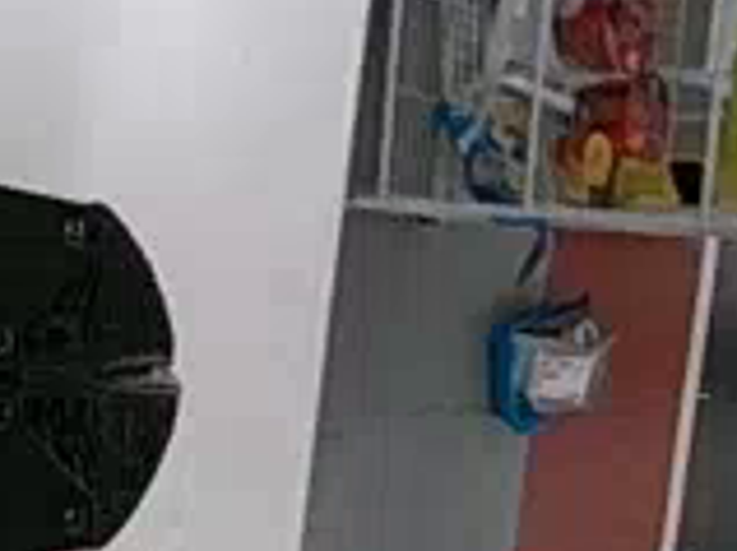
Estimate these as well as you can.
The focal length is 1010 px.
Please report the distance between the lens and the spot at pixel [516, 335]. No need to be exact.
Around 2.0m
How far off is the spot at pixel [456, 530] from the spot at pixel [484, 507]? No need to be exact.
Around 0.1m
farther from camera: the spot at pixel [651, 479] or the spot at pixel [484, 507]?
The spot at pixel [651, 479]
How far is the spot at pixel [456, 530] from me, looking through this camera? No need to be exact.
Around 2.1m
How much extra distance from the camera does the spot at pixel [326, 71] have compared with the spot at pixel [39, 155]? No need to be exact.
Around 0.1m
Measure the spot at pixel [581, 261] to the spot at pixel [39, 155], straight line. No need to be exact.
Around 2.1m
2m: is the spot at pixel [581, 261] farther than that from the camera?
Yes
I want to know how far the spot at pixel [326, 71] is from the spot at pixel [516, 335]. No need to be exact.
Around 1.6m
